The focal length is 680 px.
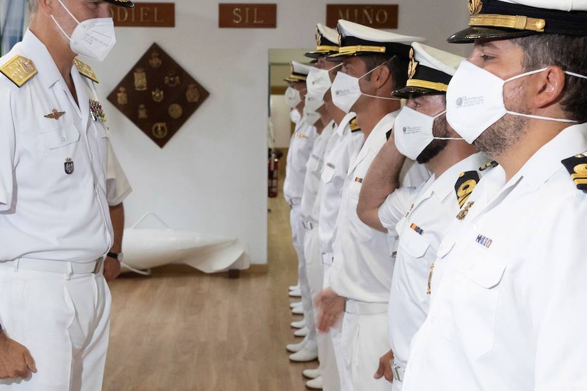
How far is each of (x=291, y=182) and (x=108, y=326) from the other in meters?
3.20

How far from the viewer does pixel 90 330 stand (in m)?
1.95

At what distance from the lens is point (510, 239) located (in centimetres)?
109

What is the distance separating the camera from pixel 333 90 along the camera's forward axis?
2.76 m

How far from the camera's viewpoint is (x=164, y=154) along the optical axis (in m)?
6.29

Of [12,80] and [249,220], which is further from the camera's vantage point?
[249,220]

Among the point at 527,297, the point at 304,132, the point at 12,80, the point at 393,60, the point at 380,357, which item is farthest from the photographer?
the point at 304,132

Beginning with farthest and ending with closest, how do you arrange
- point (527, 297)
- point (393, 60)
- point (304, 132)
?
point (304, 132) > point (393, 60) > point (527, 297)

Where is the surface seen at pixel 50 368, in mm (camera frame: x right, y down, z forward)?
(-650, 461, 1818)

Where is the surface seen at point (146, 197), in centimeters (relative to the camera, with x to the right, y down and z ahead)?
(-137, 2, 631)

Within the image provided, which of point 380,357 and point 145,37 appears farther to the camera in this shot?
point 145,37

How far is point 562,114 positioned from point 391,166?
1108 mm

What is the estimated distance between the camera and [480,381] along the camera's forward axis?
1111mm

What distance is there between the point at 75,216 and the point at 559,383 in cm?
132

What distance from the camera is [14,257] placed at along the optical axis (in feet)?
5.87

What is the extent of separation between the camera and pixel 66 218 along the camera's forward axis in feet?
6.03

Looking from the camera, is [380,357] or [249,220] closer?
[380,357]

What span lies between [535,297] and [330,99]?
3189mm

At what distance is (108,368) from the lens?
403cm

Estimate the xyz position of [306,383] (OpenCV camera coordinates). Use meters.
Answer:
(0.07, 1.06, 3.86)

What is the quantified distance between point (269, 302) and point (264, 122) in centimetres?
174

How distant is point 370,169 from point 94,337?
41.0 inches

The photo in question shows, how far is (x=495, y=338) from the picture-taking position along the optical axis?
42.9 inches
